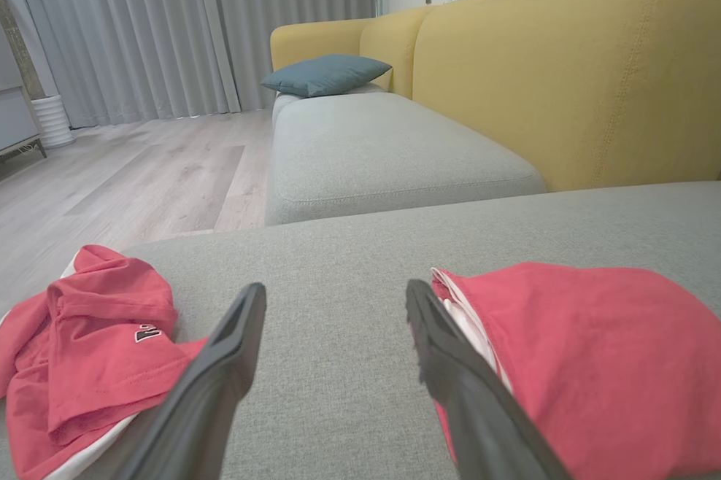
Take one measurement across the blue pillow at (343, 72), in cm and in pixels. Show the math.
Actual size ≈ 66.1 cm
Edge pixels: (261, 83), (390, 67)
Size in the image = √((390 - 261)² + (83 - 67)²) = 130 px
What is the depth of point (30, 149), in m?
2.641
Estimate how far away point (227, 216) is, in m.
1.447
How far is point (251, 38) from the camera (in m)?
3.300
